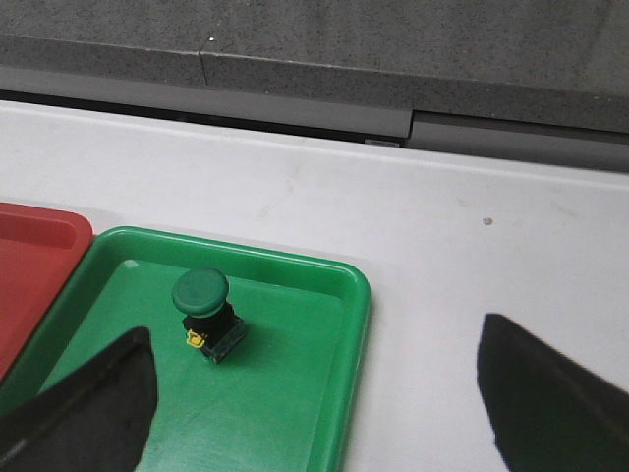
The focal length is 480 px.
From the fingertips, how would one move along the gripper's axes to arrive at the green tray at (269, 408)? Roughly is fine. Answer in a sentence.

It needs 4 centimetres left, 18 centimetres down and 19 centimetres forward.

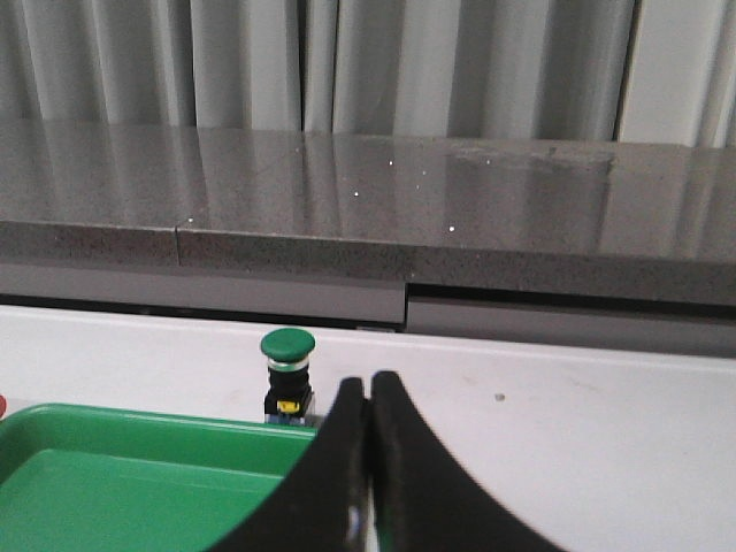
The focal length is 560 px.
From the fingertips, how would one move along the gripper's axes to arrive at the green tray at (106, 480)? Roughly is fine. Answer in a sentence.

It needs 17 centimetres left, 19 centimetres down and 20 centimetres forward.

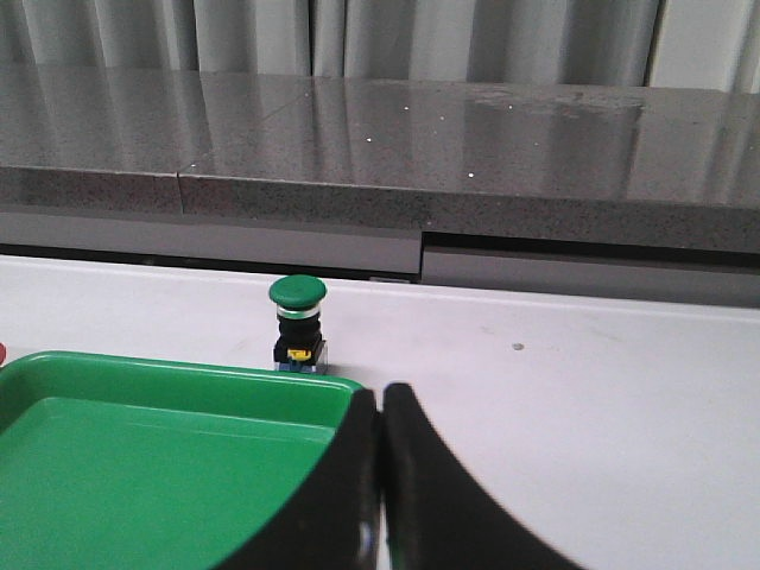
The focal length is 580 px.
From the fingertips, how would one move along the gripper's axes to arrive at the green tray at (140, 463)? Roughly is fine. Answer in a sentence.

It needs 14 centimetres left, 16 centimetres down and 19 centimetres forward.

